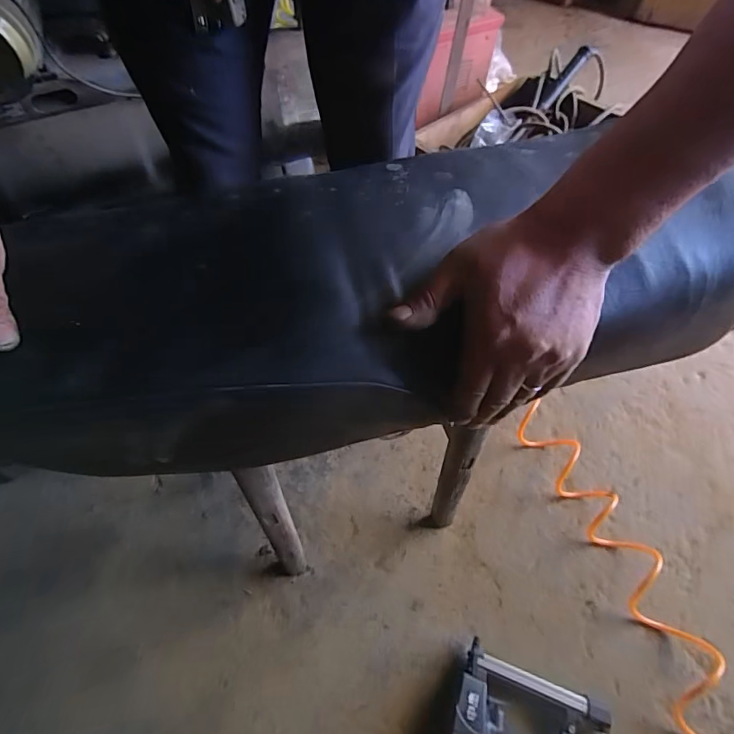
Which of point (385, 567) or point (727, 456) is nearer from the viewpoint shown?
point (385, 567)

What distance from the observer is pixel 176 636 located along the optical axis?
73.6cm

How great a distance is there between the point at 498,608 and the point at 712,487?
464mm

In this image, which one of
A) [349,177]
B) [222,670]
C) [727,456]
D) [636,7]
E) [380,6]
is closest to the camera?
[349,177]

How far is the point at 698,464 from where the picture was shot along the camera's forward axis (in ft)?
2.964

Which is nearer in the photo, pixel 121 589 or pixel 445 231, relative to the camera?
pixel 445 231

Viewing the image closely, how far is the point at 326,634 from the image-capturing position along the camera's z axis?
0.749 m

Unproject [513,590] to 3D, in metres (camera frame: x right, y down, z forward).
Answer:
(0.240, 0.368, 0.787)

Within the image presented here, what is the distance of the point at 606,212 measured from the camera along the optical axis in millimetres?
269

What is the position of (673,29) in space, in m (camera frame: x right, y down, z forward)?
(1.190, -1.335, 1.726)

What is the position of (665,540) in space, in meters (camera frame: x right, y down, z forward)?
(0.512, 0.295, 0.834)

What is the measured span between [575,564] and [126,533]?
813mm

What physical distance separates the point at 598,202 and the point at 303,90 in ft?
2.992

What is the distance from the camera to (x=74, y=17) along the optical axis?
86.3 centimetres

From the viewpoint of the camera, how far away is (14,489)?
0.862 metres

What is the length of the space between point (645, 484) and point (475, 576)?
1.212 ft

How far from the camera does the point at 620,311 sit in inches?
13.49

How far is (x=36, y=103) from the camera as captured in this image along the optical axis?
0.792m

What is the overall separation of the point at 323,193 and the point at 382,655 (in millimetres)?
718

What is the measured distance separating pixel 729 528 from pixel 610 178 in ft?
2.797

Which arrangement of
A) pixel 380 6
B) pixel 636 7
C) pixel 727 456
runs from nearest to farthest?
pixel 380 6 < pixel 727 456 < pixel 636 7

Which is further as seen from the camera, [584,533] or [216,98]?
[584,533]

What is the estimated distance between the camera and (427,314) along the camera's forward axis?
28.1cm
